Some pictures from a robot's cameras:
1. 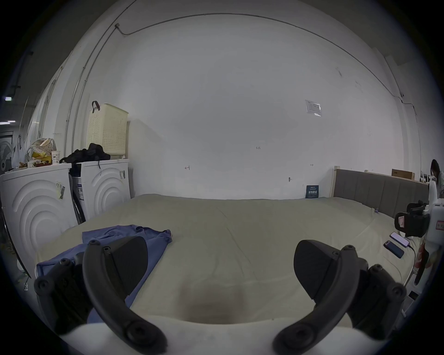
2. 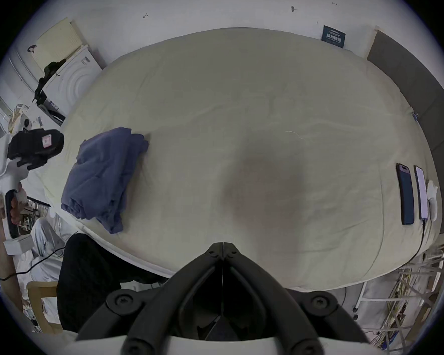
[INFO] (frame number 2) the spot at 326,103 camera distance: 235 millimetres
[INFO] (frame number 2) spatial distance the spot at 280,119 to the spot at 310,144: 70 millimetres
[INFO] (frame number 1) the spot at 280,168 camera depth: 1178 millimetres
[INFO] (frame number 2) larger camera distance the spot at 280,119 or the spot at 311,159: the spot at 280,119
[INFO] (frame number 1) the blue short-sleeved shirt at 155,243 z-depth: 403 millimetres
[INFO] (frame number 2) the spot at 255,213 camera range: 191 millimetres
